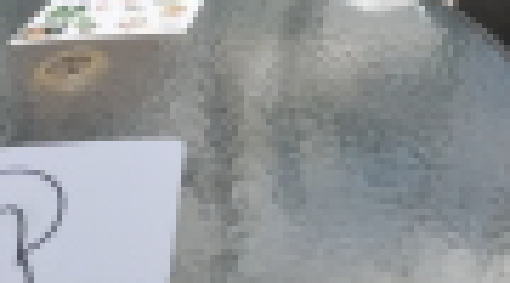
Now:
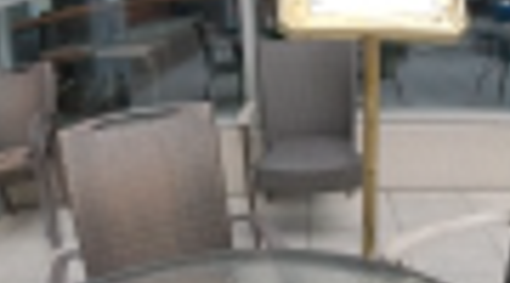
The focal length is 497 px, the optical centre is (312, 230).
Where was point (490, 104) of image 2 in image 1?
out of view
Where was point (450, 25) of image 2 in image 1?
out of view
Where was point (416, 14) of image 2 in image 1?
out of view
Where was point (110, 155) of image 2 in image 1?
out of view
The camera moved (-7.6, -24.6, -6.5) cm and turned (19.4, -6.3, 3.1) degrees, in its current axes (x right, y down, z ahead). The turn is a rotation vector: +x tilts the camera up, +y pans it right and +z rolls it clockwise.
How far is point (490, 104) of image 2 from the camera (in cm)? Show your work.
In image 1: out of view, so can't triangulate
Estimated depth ≈ 303.9 cm
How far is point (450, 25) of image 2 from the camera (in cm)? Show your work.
In image 1: out of view, so can't triangulate
Estimated depth ≈ 104.3 cm
